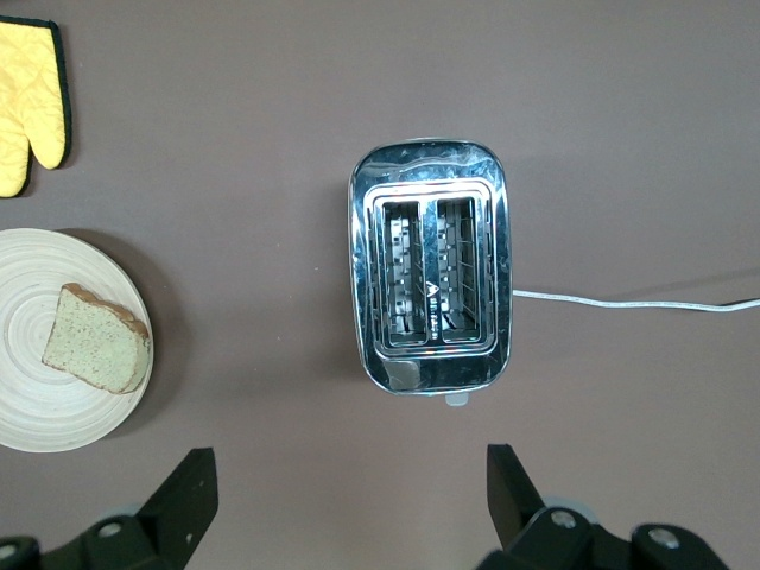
<question>From the gripper camera's point of view, where exactly is the toaster? Please answer with x, y, z in m using the axes x right, y down, z forward.</question>
<answer>0.044, -0.070, 0.436</answer>
